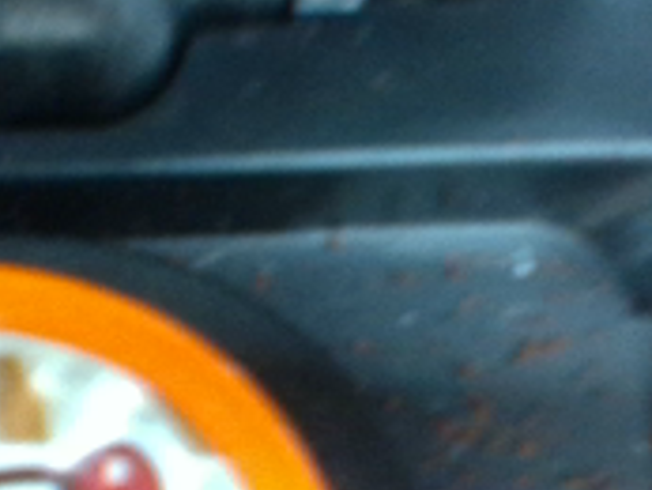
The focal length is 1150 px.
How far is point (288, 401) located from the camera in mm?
71

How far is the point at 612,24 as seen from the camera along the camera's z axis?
7.9 cm

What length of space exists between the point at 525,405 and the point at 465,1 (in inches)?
1.11

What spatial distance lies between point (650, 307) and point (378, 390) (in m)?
0.020

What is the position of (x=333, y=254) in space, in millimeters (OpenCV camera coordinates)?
(1, 1, 83)

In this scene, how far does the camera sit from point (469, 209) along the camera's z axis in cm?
8.2

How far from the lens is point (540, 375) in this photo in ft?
0.266

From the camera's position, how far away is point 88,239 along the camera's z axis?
82mm

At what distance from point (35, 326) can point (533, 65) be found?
37 millimetres

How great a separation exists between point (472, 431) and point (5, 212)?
0.115 ft

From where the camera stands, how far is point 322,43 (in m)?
0.077

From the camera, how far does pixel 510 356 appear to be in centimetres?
8.1

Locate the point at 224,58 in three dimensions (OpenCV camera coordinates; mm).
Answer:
(-7, -12, 76)

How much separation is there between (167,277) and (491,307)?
2.4 centimetres

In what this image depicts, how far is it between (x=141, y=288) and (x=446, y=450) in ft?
0.078

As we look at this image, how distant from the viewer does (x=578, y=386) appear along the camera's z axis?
8.1 centimetres

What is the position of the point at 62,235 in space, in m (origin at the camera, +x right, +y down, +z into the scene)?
(-0.018, -0.001, 0.081)

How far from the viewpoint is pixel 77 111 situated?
0.075 m
